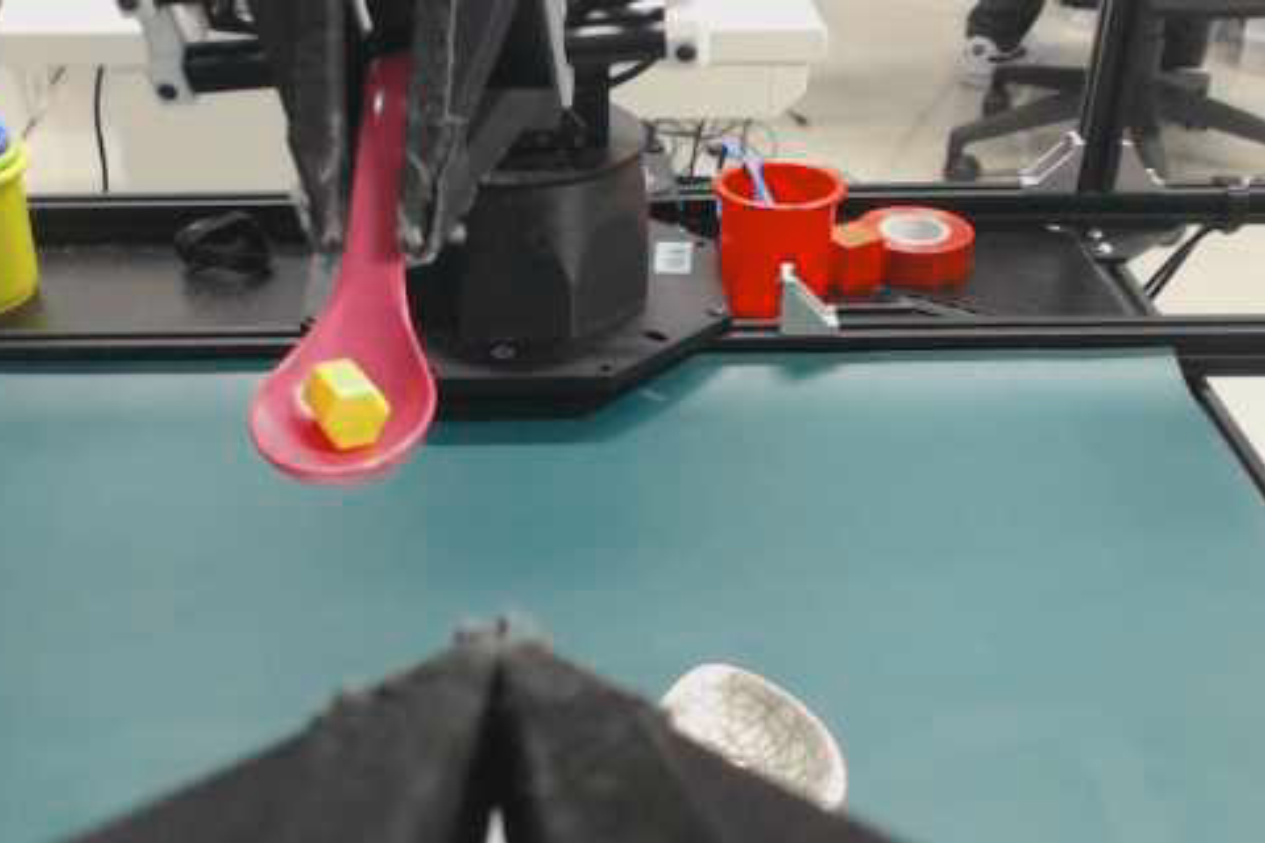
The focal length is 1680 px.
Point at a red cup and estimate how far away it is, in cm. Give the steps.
Location: (776, 233)
Edge pixels: (720, 241), (831, 241)
Size in the image = 831 - 720 = 111 px
Actual size ≈ 5.5 cm
Depth = focal length * actual size / size in the image = 1680 * 5.5 / 111 = 83.2 cm
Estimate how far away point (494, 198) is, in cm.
72.6
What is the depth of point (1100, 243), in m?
0.922
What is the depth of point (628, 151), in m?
0.759
